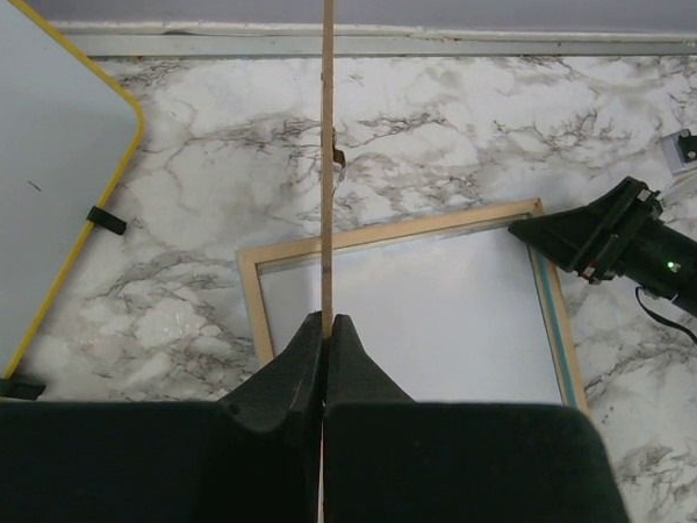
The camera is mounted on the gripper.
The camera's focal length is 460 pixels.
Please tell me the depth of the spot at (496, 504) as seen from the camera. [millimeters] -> 29
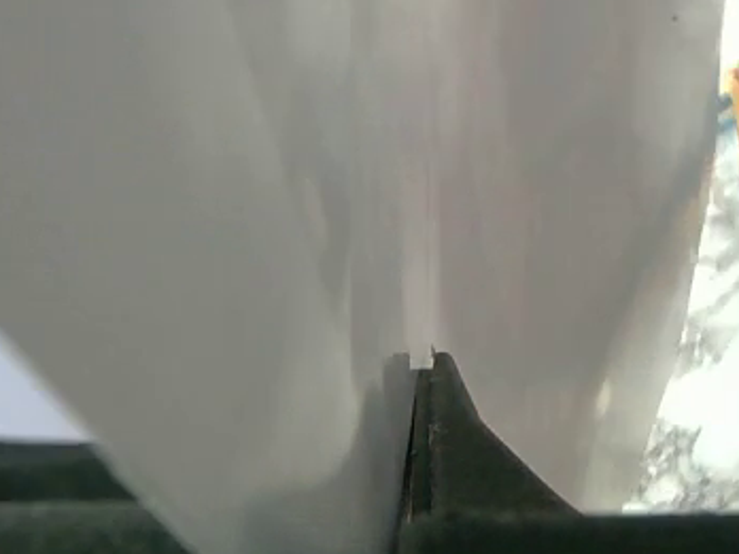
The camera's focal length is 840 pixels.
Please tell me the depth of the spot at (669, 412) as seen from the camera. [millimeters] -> 522
